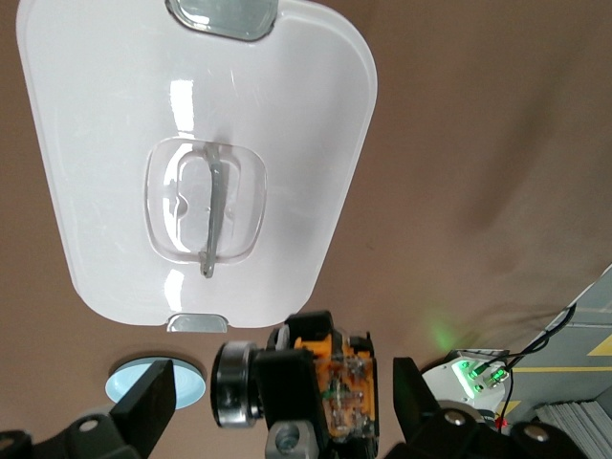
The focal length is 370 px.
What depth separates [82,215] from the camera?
11.77 inches

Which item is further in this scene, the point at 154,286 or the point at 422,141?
the point at 422,141

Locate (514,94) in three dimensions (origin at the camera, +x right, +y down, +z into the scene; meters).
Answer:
(0.255, -0.169, 0.452)

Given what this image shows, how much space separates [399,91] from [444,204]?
0.195 meters

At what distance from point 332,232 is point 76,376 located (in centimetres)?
62.5

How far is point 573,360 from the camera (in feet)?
8.500

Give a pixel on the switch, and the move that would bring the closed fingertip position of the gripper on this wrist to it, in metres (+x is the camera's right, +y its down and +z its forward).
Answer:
(325, 382), offset (0.020, 0.023, 0.036)

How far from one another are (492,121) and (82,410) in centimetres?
92.4

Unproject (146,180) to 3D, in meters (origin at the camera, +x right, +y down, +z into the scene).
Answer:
(-0.127, -0.040, 0.289)

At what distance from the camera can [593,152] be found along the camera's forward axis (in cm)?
52.8

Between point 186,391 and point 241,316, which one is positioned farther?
point 186,391

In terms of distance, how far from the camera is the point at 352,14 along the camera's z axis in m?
0.374

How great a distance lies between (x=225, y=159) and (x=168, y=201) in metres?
0.062

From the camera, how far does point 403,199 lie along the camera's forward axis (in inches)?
20.91

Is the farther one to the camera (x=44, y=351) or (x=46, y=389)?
(x=46, y=389)

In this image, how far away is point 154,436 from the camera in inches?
5.03

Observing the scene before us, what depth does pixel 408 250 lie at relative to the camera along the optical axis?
0.599 metres

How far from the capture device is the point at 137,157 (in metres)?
0.275
